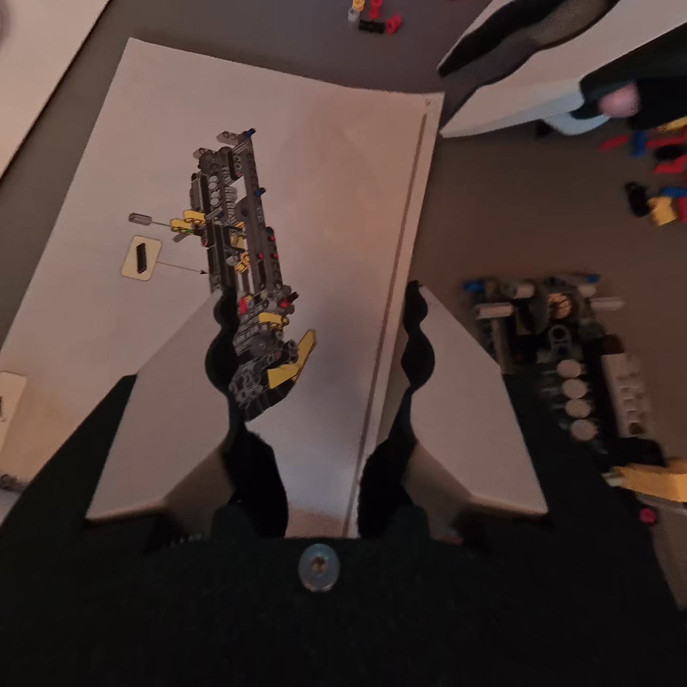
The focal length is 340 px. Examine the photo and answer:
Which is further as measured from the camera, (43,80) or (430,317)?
(43,80)

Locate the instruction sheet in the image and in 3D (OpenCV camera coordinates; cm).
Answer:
(314,168), at (-1.7, -10.2, 19.2)

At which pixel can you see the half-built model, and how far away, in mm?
(571, 367), 148 mm

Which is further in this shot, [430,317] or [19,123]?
[19,123]

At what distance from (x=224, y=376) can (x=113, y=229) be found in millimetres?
140

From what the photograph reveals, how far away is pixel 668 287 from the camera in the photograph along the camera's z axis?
19.9cm

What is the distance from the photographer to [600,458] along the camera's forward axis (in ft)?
0.486

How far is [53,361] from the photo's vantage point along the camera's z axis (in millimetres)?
164

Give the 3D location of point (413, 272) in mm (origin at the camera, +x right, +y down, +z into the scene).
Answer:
(37, -40, 189)

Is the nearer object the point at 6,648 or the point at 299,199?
the point at 6,648

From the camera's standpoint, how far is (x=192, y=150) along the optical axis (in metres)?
0.188

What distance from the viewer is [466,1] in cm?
21.9

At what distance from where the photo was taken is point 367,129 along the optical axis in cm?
19.8

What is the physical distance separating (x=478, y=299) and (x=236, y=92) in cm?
18.6

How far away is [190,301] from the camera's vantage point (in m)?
0.175

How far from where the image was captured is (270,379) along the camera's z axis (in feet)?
0.563

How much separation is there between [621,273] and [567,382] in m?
0.099

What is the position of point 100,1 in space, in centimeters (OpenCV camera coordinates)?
(-15.2, -21.4, 19.6)
